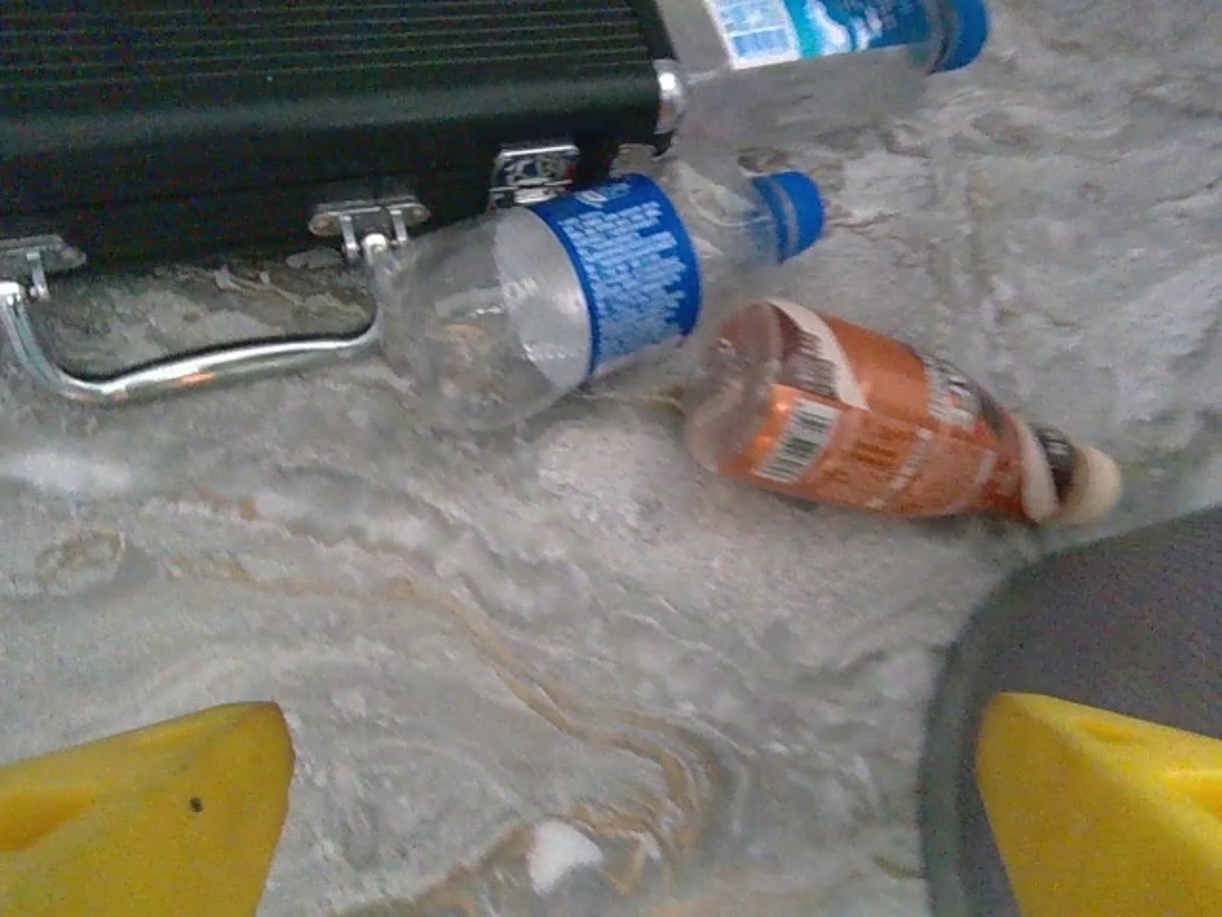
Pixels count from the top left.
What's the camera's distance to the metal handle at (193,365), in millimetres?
Roughly 220 mm.

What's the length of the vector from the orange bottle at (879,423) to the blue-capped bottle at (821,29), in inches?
Looks like 5.9 in.

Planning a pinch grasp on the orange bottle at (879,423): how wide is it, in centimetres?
It measures about 5.1 cm.

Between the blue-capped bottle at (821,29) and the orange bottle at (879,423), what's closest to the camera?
It's the orange bottle.

